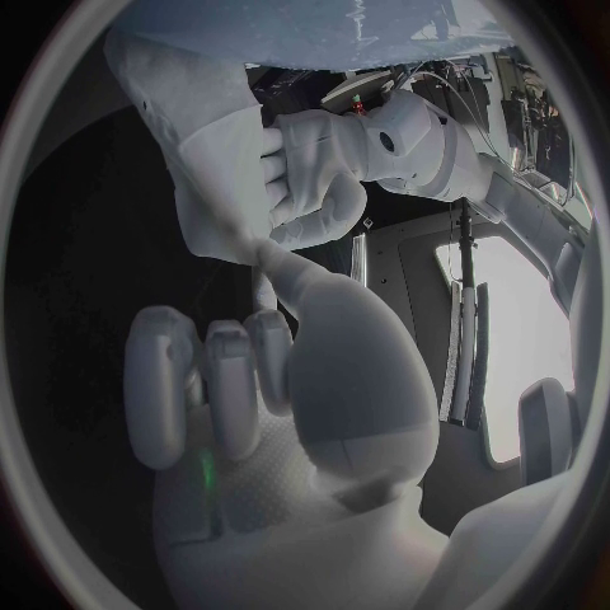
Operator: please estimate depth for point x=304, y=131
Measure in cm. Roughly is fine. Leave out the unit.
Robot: 12
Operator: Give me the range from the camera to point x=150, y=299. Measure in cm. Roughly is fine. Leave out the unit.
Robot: 34
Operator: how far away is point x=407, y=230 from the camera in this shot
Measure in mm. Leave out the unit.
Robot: 2173
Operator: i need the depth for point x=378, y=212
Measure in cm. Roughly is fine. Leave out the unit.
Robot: 249
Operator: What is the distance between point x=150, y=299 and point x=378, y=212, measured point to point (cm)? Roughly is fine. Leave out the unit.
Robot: 297
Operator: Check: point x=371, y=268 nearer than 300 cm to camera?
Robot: yes
